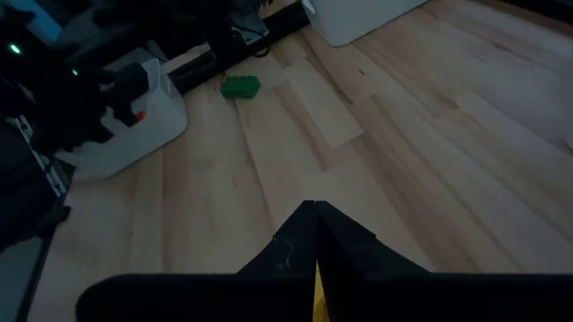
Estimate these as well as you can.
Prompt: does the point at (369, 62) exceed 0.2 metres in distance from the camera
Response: yes

